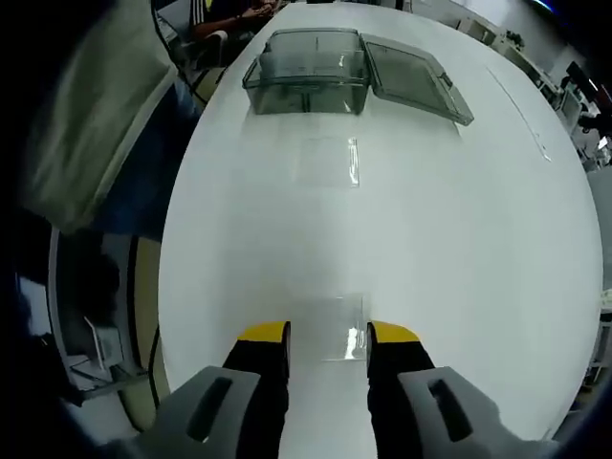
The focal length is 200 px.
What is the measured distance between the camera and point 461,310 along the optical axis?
131 mm

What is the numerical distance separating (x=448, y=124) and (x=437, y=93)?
5.0 cm

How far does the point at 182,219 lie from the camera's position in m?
0.153

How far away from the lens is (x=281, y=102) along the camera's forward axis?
16.2 centimetres

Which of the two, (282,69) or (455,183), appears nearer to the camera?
(455,183)

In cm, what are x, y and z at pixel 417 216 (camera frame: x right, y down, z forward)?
(7.8, -1.3, 15.1)

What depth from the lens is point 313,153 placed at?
0.166 m

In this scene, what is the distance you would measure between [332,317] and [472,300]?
0.124 m

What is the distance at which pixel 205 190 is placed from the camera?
0.522 ft

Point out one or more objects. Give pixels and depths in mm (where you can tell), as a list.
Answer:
- white table [460, 249]: 144 mm
- transparent compartment box [308, 69]
- clear divider [336, 329]

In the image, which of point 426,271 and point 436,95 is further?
point 436,95

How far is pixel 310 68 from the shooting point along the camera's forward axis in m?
0.203

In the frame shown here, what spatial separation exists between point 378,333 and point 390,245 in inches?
2.93

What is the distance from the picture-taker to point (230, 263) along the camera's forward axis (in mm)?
143

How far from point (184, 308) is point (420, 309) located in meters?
0.193

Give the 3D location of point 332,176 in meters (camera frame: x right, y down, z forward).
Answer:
(0.008, -0.046, 0.160)

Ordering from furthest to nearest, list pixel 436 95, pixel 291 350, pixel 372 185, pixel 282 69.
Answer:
pixel 282 69 > pixel 436 95 > pixel 372 185 > pixel 291 350

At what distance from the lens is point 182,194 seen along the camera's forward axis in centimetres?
15.9
